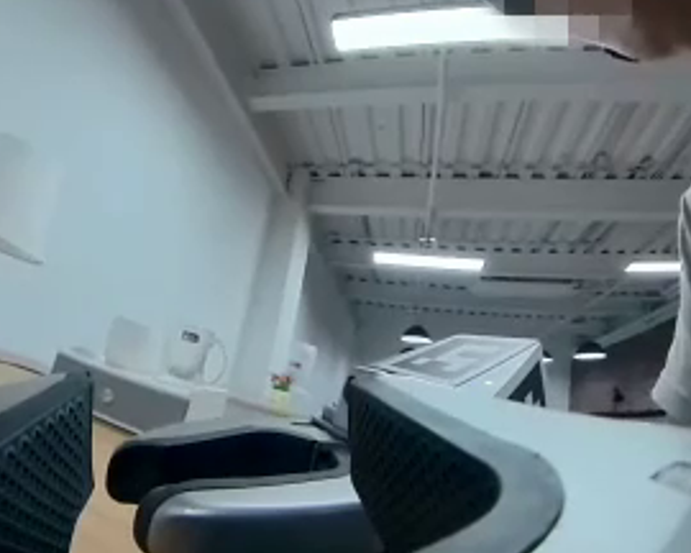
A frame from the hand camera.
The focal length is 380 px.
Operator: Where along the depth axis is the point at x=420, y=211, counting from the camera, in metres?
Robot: 3.61
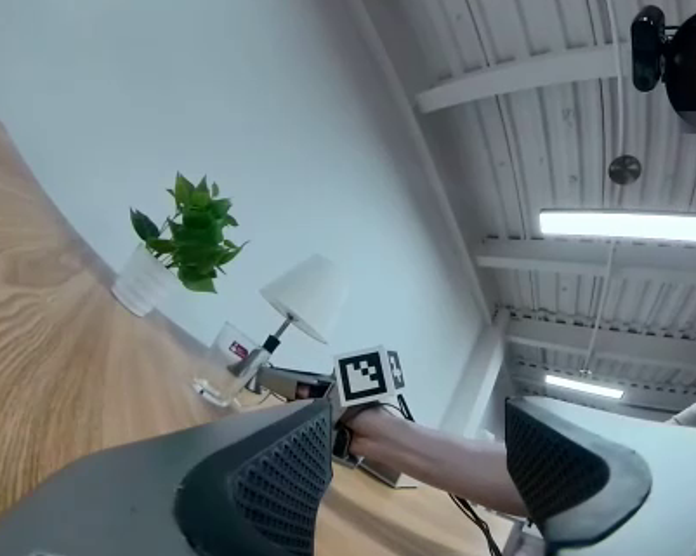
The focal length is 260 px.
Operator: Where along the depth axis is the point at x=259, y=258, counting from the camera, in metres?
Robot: 1.28
